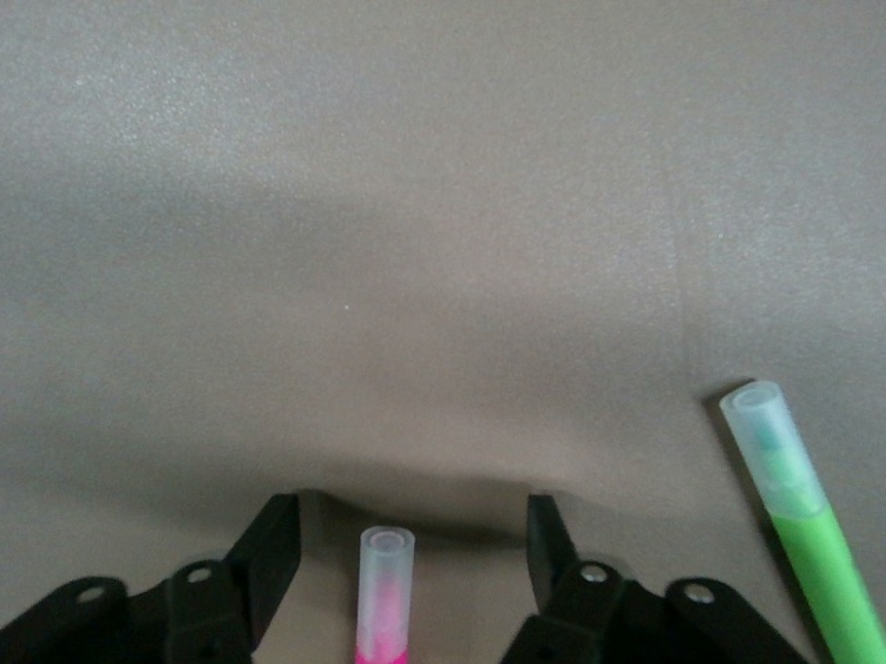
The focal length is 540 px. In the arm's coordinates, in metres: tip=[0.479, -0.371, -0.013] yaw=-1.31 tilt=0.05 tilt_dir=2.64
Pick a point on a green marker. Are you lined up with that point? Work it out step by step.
Green marker: pixel (810, 533)
Spot straight below the gripper: (413, 540)
Error right in the image: about 0.113 m
Error up in the image: about 0.007 m
Image right, in the arm's axes = (cos(yaw), sin(yaw)) = (cos(-1.31), sin(-1.31)) = (0.258, -0.966)
Image up, in the arm's axes = (-sin(yaw), cos(yaw)) = (0.966, 0.258)
Move = error right * image right + error up * image up = 0.113 * (0.258, -0.966) + 0.007 * (0.966, 0.258) = (0.036, -0.107) m
Goal = tip + move = (0.479, -0.371) + (0.036, -0.107) = (0.515, -0.478) m
Distance to move = sqrt(0.036^2 + (-0.107)^2) = 0.113 m
Lined up (within 0.02 m)? 0.113 >= 0.02, so no
